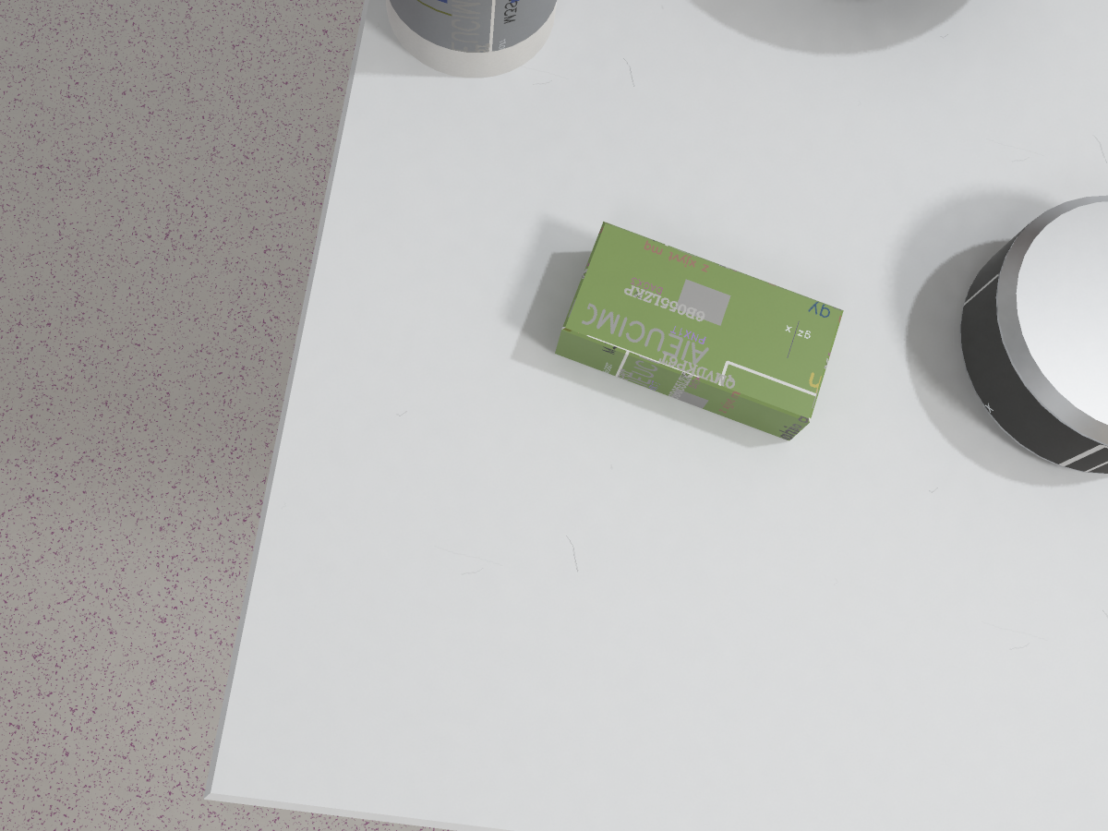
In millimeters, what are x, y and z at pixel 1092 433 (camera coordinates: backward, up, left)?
(-342, -5, -160)

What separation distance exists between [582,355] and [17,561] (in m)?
1.05

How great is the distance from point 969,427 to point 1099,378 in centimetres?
4.4

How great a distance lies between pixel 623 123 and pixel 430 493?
145 mm

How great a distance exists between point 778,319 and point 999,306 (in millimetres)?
67

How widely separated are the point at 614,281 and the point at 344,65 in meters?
1.18

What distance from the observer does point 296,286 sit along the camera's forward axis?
1337 millimetres

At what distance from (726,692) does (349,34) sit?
50.01 inches

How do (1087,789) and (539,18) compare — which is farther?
(539,18)

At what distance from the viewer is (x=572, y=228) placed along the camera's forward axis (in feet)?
1.25

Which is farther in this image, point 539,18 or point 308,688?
point 539,18

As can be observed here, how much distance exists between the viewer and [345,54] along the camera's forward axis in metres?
1.43

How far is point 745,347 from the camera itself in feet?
1.15

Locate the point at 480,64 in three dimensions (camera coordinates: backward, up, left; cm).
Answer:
(-38.5, 11.8, 2.5)

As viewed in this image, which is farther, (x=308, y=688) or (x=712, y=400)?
(x=712, y=400)

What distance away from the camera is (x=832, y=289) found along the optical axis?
38.3cm

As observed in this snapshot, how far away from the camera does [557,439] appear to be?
359 millimetres

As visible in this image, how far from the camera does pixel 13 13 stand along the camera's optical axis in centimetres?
140.4

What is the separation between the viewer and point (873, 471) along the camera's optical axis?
14.40 inches

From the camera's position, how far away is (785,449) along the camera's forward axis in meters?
0.36

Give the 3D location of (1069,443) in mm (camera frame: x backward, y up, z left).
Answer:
(-351, -9, -158)
